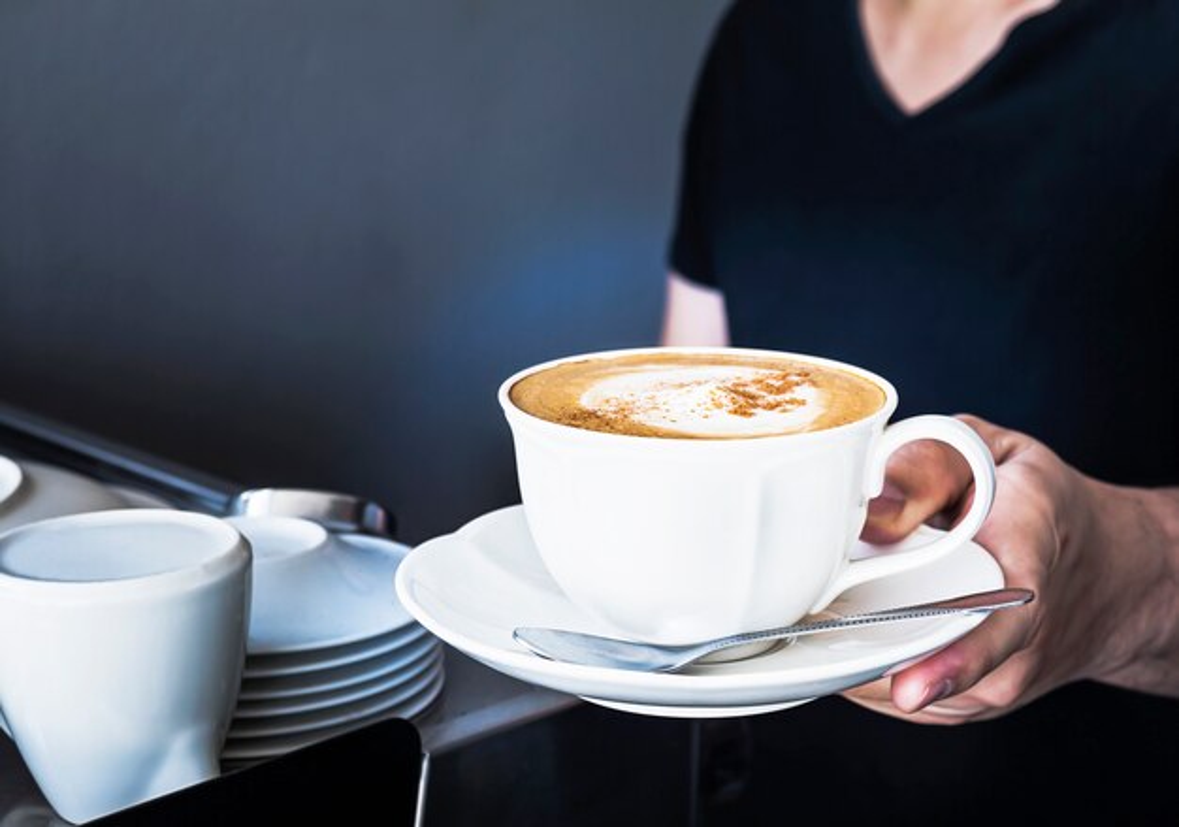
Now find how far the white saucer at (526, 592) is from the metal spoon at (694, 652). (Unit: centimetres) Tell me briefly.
Best guess: 6.2 centimetres.
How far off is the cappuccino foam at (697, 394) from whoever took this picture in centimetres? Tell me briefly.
Its depth is about 51.7 centimetres.
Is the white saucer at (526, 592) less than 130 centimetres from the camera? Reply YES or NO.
YES
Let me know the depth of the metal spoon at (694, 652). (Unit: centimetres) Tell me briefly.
About 49.0 centimetres.
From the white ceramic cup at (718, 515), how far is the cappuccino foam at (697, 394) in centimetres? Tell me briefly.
Roughly 4.8 centimetres.
